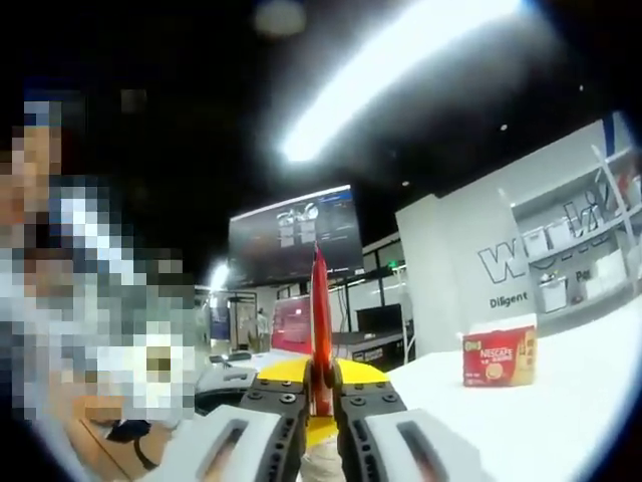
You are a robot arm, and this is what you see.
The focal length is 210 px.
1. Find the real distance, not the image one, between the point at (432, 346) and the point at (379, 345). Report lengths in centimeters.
~73.7 centimeters
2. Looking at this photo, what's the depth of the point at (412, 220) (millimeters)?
~2891 millimeters
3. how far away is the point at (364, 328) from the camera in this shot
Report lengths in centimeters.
~378.5 centimeters
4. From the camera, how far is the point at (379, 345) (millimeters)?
~2435 millimeters
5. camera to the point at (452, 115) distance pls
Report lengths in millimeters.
~1461 millimeters
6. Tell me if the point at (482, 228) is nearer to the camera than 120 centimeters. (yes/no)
No
